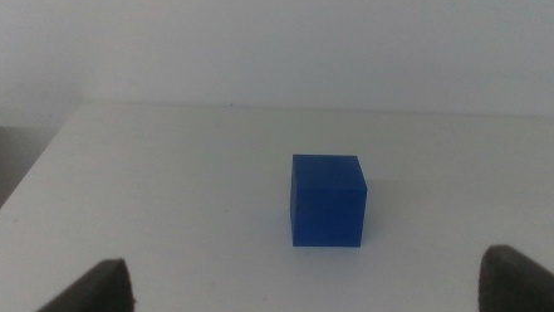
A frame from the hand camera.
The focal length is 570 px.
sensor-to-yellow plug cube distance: Not in frame
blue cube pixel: (328, 199)
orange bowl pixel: No orange bowl in view
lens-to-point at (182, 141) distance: 22 inches
